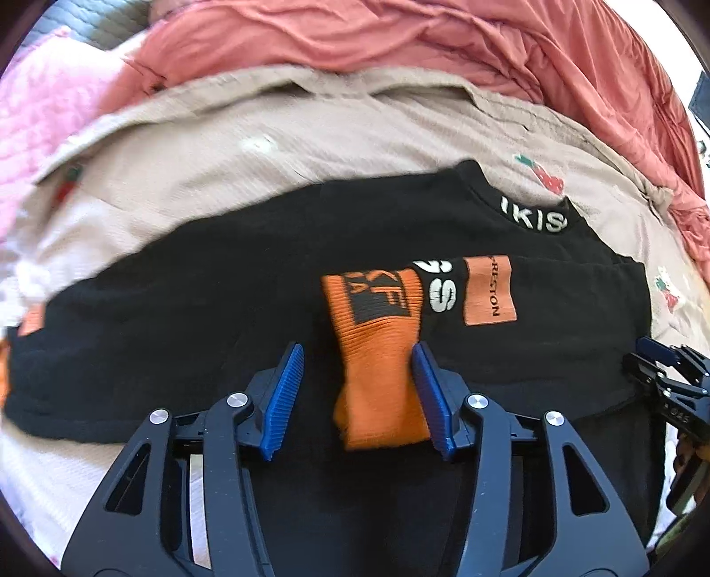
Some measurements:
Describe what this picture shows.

A black long-sleeved top with an orange ribbed cuff lies on pale fabric, with one sleeve folded across it, a two-fingered gripper in front and part of another gripper at the right.

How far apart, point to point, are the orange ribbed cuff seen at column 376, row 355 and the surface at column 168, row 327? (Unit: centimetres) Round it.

12 cm

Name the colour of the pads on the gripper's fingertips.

The fingertip pads are blue.

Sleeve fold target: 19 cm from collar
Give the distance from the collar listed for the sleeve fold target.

19 cm

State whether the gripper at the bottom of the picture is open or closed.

It is open.

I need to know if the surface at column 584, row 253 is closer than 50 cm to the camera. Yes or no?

yes

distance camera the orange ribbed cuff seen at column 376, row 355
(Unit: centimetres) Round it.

12 cm

